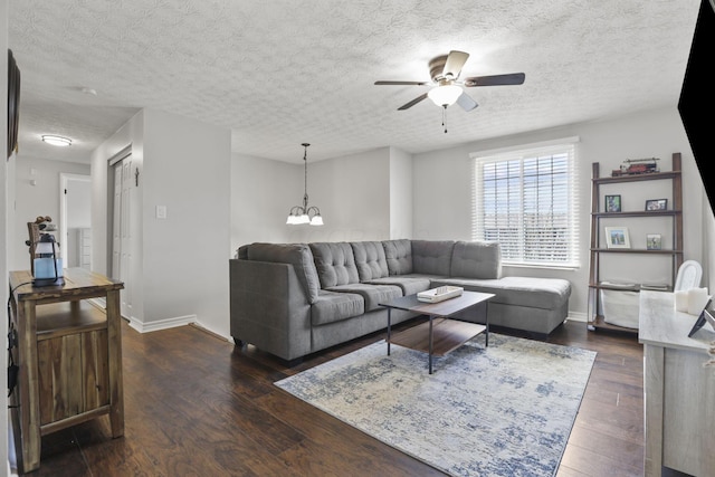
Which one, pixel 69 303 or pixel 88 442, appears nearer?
pixel 88 442

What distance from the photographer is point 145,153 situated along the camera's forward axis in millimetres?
3570

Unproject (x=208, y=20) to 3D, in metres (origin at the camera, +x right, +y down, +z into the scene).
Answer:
(-0.92, -1.35, 2.10)

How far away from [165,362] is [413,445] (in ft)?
6.89

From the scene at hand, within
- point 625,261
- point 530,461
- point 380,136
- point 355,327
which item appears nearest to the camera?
point 530,461

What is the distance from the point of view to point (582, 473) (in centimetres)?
149

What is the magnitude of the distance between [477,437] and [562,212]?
135 inches

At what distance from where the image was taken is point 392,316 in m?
3.64

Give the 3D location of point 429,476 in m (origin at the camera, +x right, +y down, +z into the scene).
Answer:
(0.31, 1.03, 1.46)

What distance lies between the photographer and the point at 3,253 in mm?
1138

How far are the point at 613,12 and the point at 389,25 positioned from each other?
1327mm

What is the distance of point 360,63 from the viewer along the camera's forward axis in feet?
8.62

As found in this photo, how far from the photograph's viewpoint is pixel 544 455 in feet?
5.24

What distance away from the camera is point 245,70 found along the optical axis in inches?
108

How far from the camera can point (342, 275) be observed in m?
3.73

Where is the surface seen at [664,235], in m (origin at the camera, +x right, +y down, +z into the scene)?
(3.21, -0.04, 3.55)

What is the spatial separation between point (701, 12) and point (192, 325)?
424 centimetres

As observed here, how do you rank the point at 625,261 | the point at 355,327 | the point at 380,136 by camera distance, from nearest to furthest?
the point at 355,327 → the point at 625,261 → the point at 380,136

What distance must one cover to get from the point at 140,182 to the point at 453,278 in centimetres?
383

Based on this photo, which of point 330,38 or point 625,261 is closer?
point 330,38

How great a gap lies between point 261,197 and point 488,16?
15.8 feet

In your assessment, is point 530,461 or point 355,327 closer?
point 530,461

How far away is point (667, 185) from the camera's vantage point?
3.53 meters
